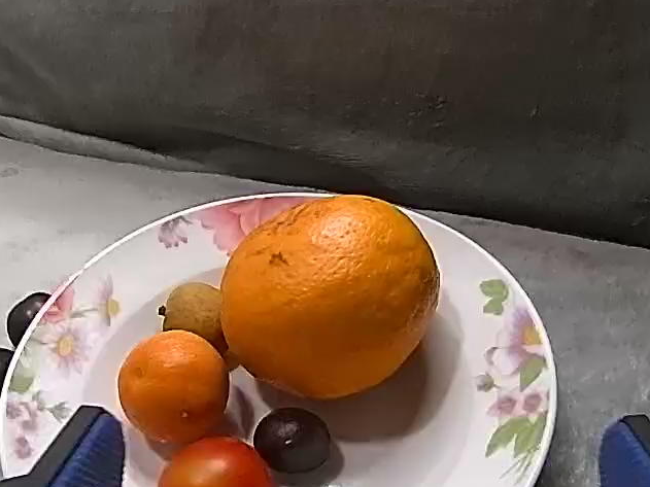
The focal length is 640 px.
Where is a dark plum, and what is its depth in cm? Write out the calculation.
Position in the image: (292, 439)
Edges: (270, 411), (318, 471)
Size in pixels = √((318 - 270)² + (471 - 411)²) = 77 px
Actual size ≈ 2.3 cm
Distance = focal length × actual size / size in pixels = 640 × 2.3 / 77 = 19.1 cm
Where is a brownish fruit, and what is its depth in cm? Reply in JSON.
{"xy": [189, 305], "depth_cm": 21.9}
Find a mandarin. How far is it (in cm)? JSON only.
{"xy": [174, 386], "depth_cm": 18.3}
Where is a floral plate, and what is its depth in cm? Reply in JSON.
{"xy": [498, 417], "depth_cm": 18.2}
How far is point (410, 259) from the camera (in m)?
0.188
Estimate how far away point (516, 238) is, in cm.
28.3
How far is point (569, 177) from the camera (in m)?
0.277
